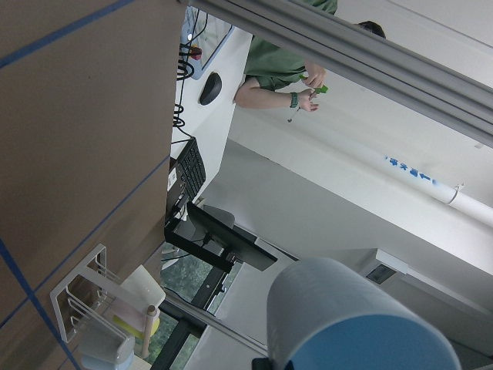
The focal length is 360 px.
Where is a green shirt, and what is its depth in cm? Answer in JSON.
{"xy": [276, 67], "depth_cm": 145.1}
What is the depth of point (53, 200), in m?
0.506
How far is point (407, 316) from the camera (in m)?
0.173
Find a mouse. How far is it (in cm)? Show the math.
Location: (212, 85)
Edge pixels: (205, 105), (218, 74)
Size in the image = sqrt((218 - 205)**2 + (105 - 74)**2) = 34 px
True size ~ 10.6 cm
Distance = focal length * true size / size in the image = 360 * 10.6 / 34 = 112.2 cm
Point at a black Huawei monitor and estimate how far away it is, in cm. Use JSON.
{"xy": [236, 244], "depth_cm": 113.6}
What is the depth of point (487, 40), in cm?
203.2
